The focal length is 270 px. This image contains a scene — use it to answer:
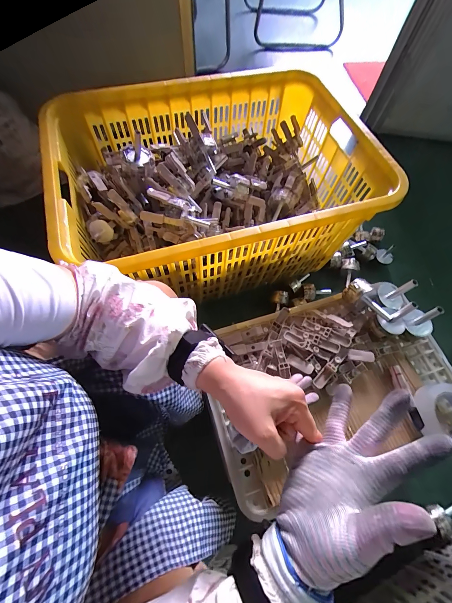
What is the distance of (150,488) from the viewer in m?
0.435

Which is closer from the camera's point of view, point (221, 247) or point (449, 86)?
point (221, 247)

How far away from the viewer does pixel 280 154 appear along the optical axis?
3.095 feet

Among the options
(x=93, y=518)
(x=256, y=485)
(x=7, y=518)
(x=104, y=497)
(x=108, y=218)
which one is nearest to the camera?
(x=7, y=518)

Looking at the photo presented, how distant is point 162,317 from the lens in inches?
12.69

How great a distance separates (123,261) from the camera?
0.515 meters

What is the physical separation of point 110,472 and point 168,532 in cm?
13.3

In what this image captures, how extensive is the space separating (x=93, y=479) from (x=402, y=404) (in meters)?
0.309

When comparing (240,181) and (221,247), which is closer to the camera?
(221,247)

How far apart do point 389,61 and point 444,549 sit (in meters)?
1.718

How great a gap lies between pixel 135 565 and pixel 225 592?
16.9 cm

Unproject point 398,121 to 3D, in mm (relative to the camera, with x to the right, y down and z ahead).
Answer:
(862, -901, 1329)

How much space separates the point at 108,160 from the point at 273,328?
686mm

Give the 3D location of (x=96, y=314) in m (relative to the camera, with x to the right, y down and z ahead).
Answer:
(-0.150, 0.015, 0.307)

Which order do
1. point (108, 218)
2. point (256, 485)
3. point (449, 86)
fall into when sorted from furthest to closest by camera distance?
point (449, 86) > point (108, 218) > point (256, 485)

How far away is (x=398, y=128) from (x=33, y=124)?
1.716 m

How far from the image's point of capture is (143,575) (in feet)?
1.076

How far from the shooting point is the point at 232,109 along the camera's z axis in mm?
917

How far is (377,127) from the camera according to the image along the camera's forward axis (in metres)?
1.381

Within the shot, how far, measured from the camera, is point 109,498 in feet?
1.085

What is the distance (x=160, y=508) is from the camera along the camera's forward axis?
0.399 meters

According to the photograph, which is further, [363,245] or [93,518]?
[363,245]

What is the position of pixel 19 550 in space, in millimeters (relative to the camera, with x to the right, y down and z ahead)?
(-137, 166, 177)
